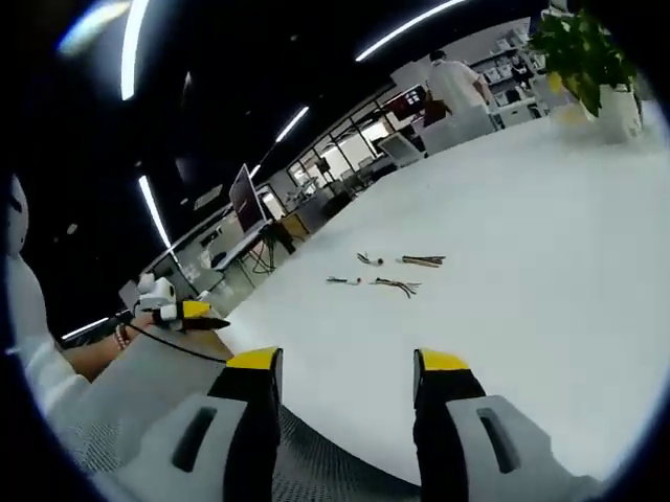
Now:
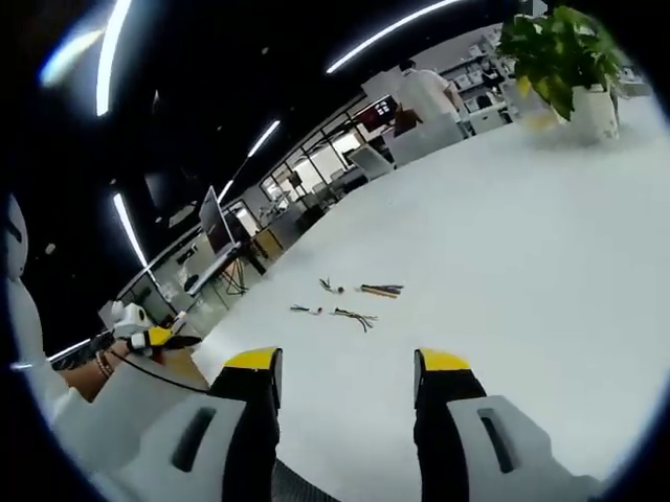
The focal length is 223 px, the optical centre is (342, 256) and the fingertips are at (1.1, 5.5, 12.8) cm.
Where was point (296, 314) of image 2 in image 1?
[332, 285]
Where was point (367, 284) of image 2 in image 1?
[408, 256]
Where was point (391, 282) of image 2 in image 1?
[431, 255]
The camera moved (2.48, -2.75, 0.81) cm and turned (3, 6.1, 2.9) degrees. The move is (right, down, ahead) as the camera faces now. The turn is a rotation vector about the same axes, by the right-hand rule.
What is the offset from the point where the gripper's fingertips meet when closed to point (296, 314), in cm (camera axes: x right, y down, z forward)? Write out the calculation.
Match in image 1: (332, 285)
Lens distortion: too large to triangulate
Depth ~ 37.6 cm
Right of the camera ~ -8.0 cm
Down from the camera ~ 10.2 cm
Offset = (right, down, depth) - fingertips = (-8.0, 10.2, 37.6) - (1.1, 5.5, 12.8) = (-9.1, 4.7, 24.8) cm
Would closing now pinch that exact spot? no
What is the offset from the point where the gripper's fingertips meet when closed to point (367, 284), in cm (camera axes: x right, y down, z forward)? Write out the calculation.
Match in image 1: (408, 256)
Lens distortion: small
With the camera's turn undone = (408, 256) rotated by (-3, -6.1, -2.9) degrees = (383, 265)
Parallax in y = 265 - 284 = -19 px
Pixels from centre = 265 - 256 = 9 px
Depth = (focal length * move down - pixels from centre * move ahead) / parallax = (223 * (-2.75) - 9 * 0.81) / (-19) = (-613.25 - 7.29) / (-19) = -620.54 / (-19) = 32.7 cm
Right of the camera = (x - centre x) * depth / focal length = (367 - 342) * 32.7 / 223 = 3.7 cm
Down from the camera = (y - centre y) * depth / focal length = (284 - 256) * 32.7 / 223 = 4.1 cm
Offset = (right, down, depth) - fingertips = (3.7, 4.1, 32.7) - (1.1, 5.5, 12.8) = (2.6, -1.4, 19.9) cm
Would closing now pinch that exact spot? no
